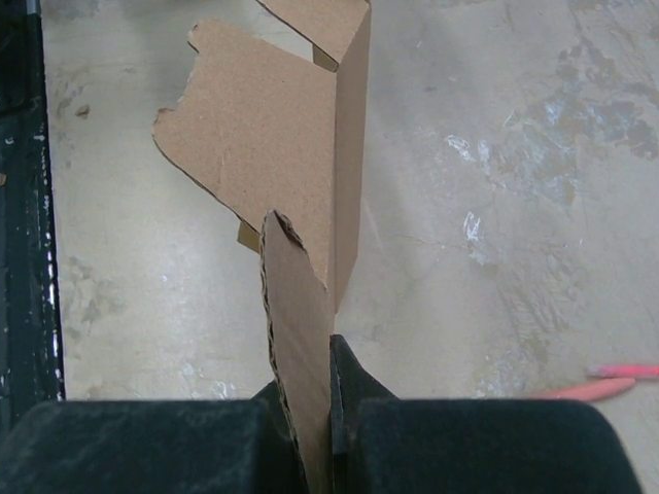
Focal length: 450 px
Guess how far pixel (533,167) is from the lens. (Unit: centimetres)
37 centimeters.
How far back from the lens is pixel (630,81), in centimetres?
39 centimeters.
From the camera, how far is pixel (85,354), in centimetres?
37 centimeters.
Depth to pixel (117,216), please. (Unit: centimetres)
41 centimeters.
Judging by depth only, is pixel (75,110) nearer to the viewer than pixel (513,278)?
No.
